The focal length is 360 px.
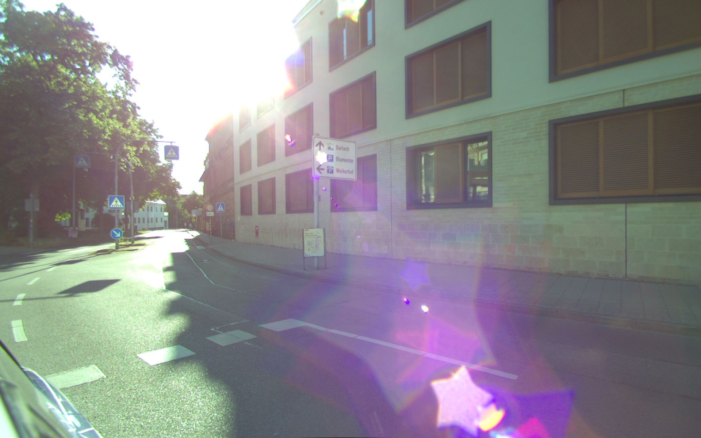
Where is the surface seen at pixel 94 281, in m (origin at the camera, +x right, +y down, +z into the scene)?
(-6.99, 1.74, 10.15)

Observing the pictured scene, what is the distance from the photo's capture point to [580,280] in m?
8.55

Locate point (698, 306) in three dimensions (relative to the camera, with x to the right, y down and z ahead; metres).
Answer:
(5.72, 1.39, 5.90)

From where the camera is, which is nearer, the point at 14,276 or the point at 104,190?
the point at 14,276

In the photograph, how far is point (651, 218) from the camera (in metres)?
7.69

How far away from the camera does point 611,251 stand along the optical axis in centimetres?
818

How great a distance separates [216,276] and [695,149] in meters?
12.1

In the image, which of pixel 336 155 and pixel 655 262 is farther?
pixel 336 155

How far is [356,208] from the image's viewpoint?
1475cm

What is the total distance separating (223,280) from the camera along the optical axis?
10.5 meters

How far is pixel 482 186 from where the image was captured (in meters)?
15.1

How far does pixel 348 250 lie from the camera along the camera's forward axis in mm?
14932

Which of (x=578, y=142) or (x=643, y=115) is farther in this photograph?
(x=578, y=142)

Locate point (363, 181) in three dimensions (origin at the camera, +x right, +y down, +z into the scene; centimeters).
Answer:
(74, -139, 1438)

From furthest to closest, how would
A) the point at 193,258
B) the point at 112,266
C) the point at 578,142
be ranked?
the point at 193,258 → the point at 112,266 → the point at 578,142

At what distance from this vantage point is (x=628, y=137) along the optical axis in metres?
8.06

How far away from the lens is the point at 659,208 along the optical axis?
7.61 meters

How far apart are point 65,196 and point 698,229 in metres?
43.5

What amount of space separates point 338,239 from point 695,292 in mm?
10994

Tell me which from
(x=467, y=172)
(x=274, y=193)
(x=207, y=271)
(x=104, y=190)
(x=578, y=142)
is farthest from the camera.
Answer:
(x=104, y=190)

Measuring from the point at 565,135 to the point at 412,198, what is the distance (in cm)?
488

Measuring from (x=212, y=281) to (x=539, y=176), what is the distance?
9237 mm

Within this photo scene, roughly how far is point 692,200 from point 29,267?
2006 centimetres
